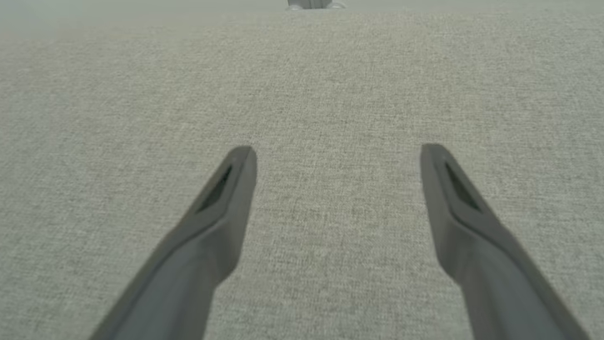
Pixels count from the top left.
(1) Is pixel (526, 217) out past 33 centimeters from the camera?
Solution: No.
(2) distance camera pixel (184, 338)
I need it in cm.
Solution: 7.0 centimeters, roughly.
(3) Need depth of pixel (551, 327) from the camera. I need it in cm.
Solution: That's 6.2 centimeters.
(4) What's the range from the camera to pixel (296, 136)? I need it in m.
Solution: Estimated at 0.230 meters.
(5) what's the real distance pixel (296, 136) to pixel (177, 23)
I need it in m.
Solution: ~0.226 meters
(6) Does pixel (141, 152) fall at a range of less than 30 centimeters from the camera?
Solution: Yes.
